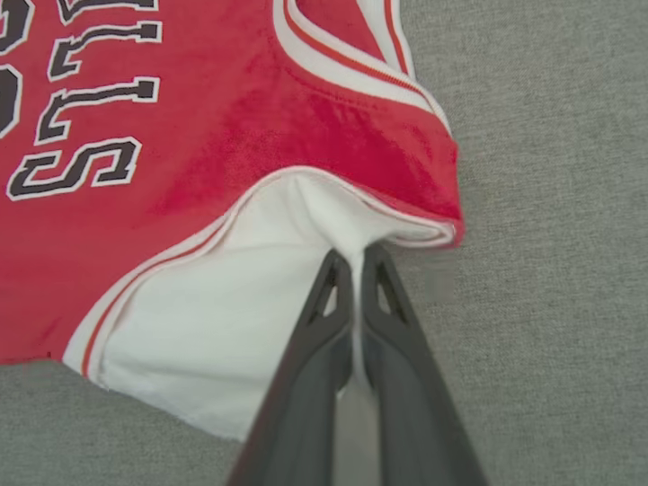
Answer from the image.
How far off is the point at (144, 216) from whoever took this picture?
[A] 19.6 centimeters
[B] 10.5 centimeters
A
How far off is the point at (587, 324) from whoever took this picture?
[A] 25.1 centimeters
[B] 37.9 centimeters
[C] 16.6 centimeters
C
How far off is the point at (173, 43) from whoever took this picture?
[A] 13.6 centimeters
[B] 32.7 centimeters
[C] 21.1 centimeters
C
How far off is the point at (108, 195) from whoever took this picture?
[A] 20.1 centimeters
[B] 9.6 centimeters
A
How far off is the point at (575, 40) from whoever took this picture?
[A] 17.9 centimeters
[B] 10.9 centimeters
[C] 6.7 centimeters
A
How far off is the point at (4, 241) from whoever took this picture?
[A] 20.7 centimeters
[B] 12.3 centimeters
A
